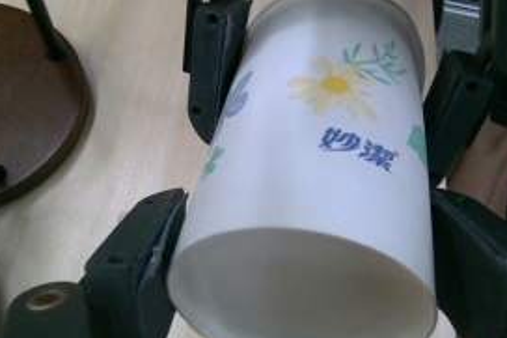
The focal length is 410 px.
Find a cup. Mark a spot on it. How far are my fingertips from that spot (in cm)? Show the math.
Where the fingertips would meet: pixel (299, 217), depth ~ 11.4 cm
Cup: pixel (301, 279), depth ~ 6.9 cm
Ahead = object depth - fingertip depth = 6.9 - 11.4 = -4.5 cm
Right of the fingertips ~ -0.3 cm
Down from the fingertips ~ 0.8 cm
Distance = sqrt(ahead**2 + right**2 + down**2) = sqrt((-4.5)**2 + (-0.3)**2 + 0.8**2) = 4.6 cm
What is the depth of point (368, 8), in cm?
9.7
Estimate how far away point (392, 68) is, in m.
0.087
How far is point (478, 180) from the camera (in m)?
0.278
